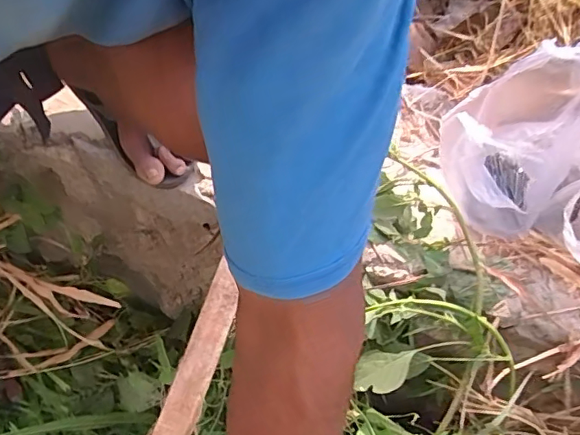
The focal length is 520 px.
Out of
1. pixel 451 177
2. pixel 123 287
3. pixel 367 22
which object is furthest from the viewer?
pixel 123 287

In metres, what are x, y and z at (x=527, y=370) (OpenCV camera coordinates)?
(0.343, 0.229, 0.784)

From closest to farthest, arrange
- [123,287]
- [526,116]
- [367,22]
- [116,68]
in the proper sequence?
[367,22] < [116,68] < [526,116] < [123,287]

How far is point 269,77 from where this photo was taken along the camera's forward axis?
0.210 m

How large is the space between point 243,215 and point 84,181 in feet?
1.869

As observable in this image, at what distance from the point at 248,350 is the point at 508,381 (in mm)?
560

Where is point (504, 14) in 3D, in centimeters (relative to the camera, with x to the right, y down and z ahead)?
(32.4, -30.7, 89.1)

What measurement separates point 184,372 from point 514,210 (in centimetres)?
45.3

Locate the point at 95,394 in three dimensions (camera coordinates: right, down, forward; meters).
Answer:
(-0.406, 0.367, 0.998)

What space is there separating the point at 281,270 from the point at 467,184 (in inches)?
18.02

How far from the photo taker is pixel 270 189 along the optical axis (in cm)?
23.1

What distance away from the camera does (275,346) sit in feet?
0.930

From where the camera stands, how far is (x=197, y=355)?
0.540 metres

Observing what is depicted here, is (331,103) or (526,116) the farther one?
(526,116)

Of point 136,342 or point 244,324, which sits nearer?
point 244,324

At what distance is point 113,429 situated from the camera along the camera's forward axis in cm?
98.6

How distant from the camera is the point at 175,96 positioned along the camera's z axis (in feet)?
0.901

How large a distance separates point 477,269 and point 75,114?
0.569 metres

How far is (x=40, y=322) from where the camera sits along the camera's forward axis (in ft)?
3.164

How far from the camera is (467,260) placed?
699mm

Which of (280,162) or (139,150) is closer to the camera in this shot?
(280,162)

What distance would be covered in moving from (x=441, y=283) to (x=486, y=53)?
41.7 cm

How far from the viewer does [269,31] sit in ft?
0.661
